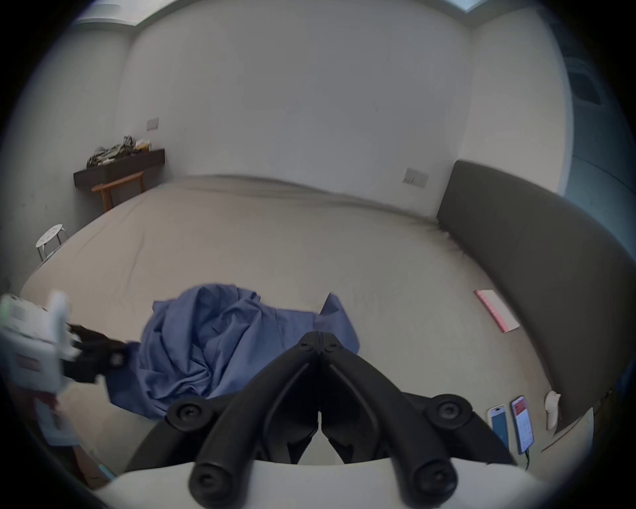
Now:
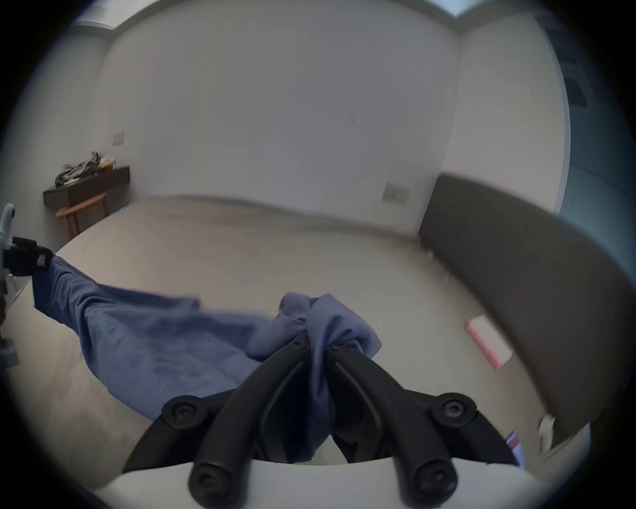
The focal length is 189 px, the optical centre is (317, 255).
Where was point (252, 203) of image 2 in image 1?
[284, 183]
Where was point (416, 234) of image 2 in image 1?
[435, 216]
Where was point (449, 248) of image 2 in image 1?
[463, 228]
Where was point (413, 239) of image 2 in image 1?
[432, 221]
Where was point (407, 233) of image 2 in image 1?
[426, 215]
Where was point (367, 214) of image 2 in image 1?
[389, 196]
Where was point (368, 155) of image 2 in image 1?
[390, 142]
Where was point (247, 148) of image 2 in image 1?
[280, 133]
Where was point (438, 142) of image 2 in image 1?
[455, 132]
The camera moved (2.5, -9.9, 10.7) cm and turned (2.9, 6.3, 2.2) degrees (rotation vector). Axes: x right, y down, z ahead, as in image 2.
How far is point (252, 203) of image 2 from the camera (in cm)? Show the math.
In image 1: (284, 183)
Lens distortion: small
Corrected for the turn = (284, 183) rotated by (-2.9, -6.3, -2.2) degrees = (260, 194)
Shift in y = 194 − 203 = -9 px, too small to triangulate
Depth ≈ 110.8 cm
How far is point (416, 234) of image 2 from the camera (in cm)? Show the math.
In image 1: (435, 216)
Lens distortion: too large to triangulate
Depth ≈ 122.9 cm
